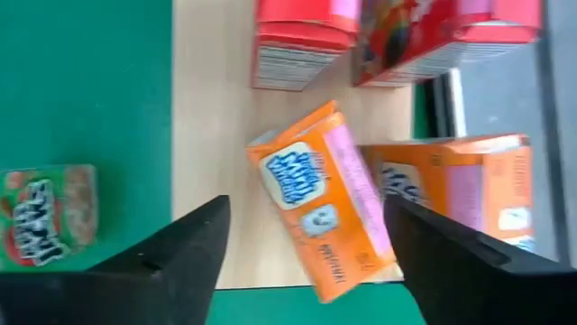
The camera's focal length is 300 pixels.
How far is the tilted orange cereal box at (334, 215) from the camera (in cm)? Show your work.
Actual size ≈ 7.1 cm
Edge pixels: (289, 126), (368, 280)
Size in pixels = √((368 − 289)² + (280 − 126)²) = 173 px
Distance = focal length × actual size ÷ size in pixels = 300 × 7.1 ÷ 173 = 12.3 cm
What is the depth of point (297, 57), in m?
0.138
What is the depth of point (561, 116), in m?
1.284
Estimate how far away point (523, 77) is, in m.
1.248
